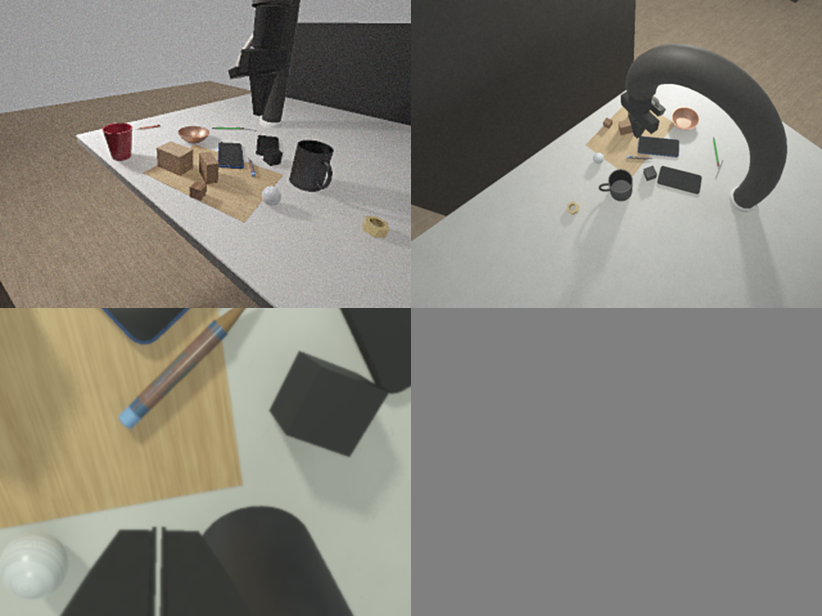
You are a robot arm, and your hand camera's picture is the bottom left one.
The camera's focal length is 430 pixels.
### depth from camera for the mug located at (298, 606)
Report lengths in millimeters. Number only.
209

### What is the distance between the camera and the pen located at (182, 364), in millimeters? Number only.
230

### Work out how far the pen located at (182, 364) is from the point at (45, 314). Report lengths in millimeters. Number only.
77

### What's the z-distance of the block located at (326, 404) from the camera, in millimeters? Number only.
220

### Tell me the distance between the mug located at (298, 606) and the block located at (326, 404). Report lengths in millimeters. Number only.
99

### Find the distance between the point at (39, 396) and the camera. Report lengths in millimeters. Number only.
240

### What depth does the camera see the point at (27, 399) at, in millimeters? Number only.
240

